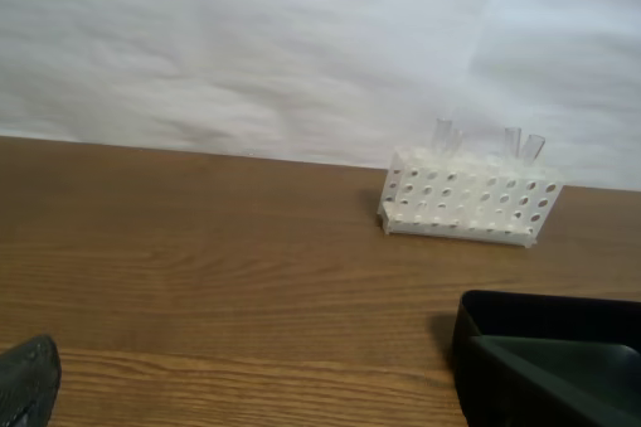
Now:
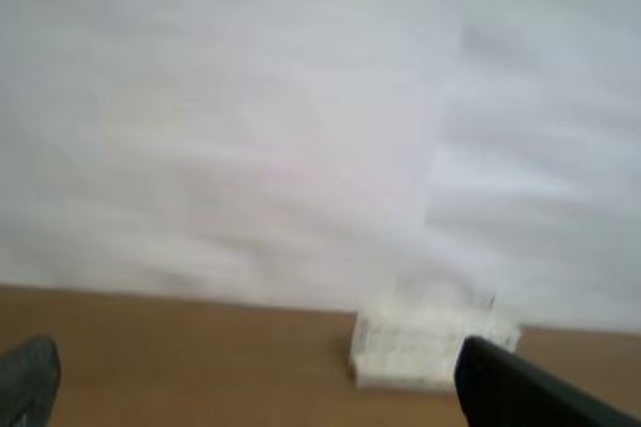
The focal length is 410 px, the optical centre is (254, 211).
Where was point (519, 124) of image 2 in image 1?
out of view
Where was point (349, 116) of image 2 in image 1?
out of view
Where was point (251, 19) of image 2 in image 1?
out of view
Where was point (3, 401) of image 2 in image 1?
on the gripper
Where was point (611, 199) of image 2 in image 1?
out of view
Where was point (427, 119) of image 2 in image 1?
out of view
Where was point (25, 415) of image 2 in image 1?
on the gripper
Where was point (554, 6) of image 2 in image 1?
out of view
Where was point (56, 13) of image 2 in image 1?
out of view
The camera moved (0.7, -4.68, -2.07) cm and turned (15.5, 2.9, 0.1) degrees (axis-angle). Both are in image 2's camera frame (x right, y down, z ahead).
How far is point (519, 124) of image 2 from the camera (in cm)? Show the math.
Match in image 1: out of view, so can't triangulate
Depth: about 45.6 cm
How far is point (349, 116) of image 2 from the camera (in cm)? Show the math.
Match in image 1: out of view, so can't triangulate
Depth: about 45.2 cm
